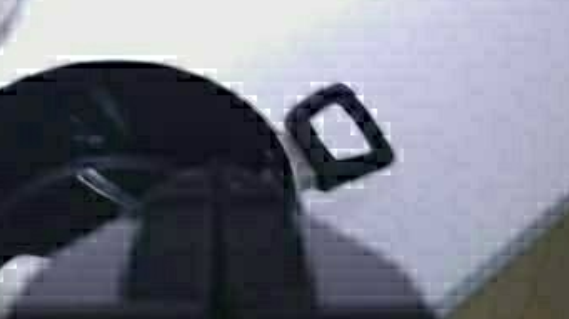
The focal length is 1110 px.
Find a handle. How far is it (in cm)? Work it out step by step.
Pixel: (332, 171)
Edges: (304, 154), (372, 118)
Size in the image = √((372 - 304)² + (154 - 118)²) = 77 px
Physical size ≈ 4.9 cm
Depth = focal length · physical size / size in the image = 1110 · 4.9 / 77 = 70.6 cm
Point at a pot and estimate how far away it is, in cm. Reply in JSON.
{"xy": [65, 147], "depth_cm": 74.5}
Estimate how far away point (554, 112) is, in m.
0.824
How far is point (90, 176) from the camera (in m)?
0.761
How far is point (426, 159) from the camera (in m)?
0.786
